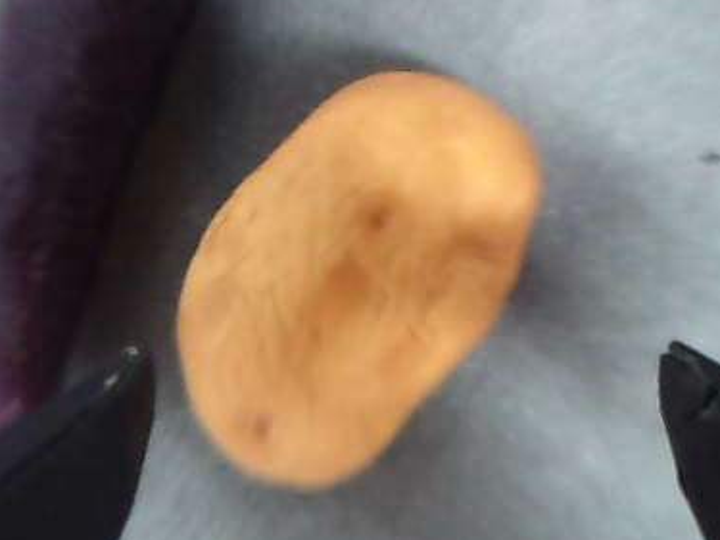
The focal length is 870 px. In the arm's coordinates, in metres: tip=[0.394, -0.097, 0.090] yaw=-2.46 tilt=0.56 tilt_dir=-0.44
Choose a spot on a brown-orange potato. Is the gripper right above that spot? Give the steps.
Brown-orange potato: pixel (356, 275)
Spot straight below the gripper: (503, 356)
Error right in the picture ≈ -0.019 m
Error up in the picture ≈ 0.017 m
Picture right, in the arm's axes = (cos(yaw), sin(yaw)) = (cos(-2.46), sin(-2.46)) = (-0.777, -0.630)
Picture up, in the arm's axes = (-sin(yaw), cos(yaw)) = (0.630, -0.777)
Move = error right * picture right + error up * picture up = -0.019 * (-0.777, -0.630) + 0.017 * (0.630, -0.777) = (0.025, -0.001) m
Target = tip + move = (0.394, -0.097) + (0.025, -0.001) = (0.419, -0.098) m
Distance to move = sqrt(0.025^2 + (-0.001)^2) = 0.025 m
Lined up (within 0.02 m)? 0.025 >= 0.02, so no
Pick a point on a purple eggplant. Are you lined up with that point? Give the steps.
Purple eggplant: pixel (72, 120)
Spot straight below the gripper: (503, 356)
Error right in the picture ≈ -0.096 m
Error up in the picture ≈ 0.056 m
Picture right, in the arm's axes = (cos(yaw), sin(yaw)) = (cos(-2.46), sin(-2.46)) = (-0.777, -0.630)
Picture up, in the arm's axes = (-sin(yaw), cos(yaw)) = (0.630, -0.777)
Move = error right * picture right + error up * picture up = -0.096 * (-0.777, -0.630) + 0.056 * (0.630, -0.777) = (0.110, 0.017) m
Target = tip + move = (0.394, -0.097) + (0.110, 0.017) = (0.504, -0.080) m
Distance to move = sqrt(0.110^2 + 0.017^2) = 0.111 m
Lined up (within 0.02 m)? 0.111 >= 0.02, so no
